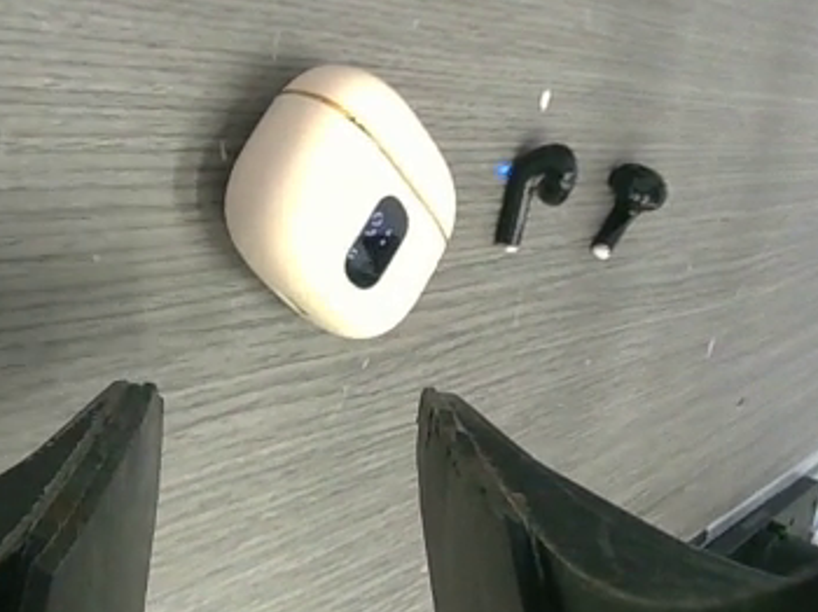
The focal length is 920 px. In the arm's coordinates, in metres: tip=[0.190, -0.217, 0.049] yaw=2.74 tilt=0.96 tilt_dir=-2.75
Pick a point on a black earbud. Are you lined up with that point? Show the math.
Black earbud: pixel (543, 174)
Where the gripper would land if lowered straight down: (158, 361)
Error right in the picture ≈ 0.119 m
Error up in the picture ≈ 0.025 m
Picture right, in the arm's axes = (cos(yaw), sin(yaw)) = (cos(2.74), sin(2.74)) = (-0.920, 0.391)
Picture up, in the arm's axes = (-sin(yaw), cos(yaw)) = (-0.391, -0.920)
Move = error right × picture right + error up × picture up = 0.119 × (-0.920, 0.391) + 0.025 × (-0.391, -0.920) = (-0.119, 0.024) m
Target = tip + move = (0.190, -0.217) + (-0.119, 0.024) = (0.071, -0.193) m
Distance to move = √((-0.119)² + 0.024²) = 0.121 m
Lined up (within 0.02 m)? 0.121 ≥ 0.02, so no
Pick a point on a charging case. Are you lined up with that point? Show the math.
Charging case: pixel (340, 209)
Where the gripper would land if lowered straight down: (158, 361)
Error right in the picture ≈ 0.024 m
Error up in the picture ≈ 0.029 m
Picture right, in the arm's axes = (cos(yaw), sin(yaw)) = (cos(2.74), sin(2.74)) = (-0.920, 0.391)
Picture up, in the arm's axes = (-sin(yaw), cos(yaw)) = (-0.391, -0.920)
Move = error right × picture right + error up × picture up = 0.024 × (-0.920, 0.391) + 0.029 × (-0.391, -0.920) = (-0.033, -0.017) m
Target = tip + move = (0.190, -0.217) + (-0.033, -0.017) = (0.157, -0.234) m
Distance to move = √((-0.033)² + (-0.017)²) = 0.037 m
Lined up (within 0.02 m)? 0.037 ≥ 0.02, so no
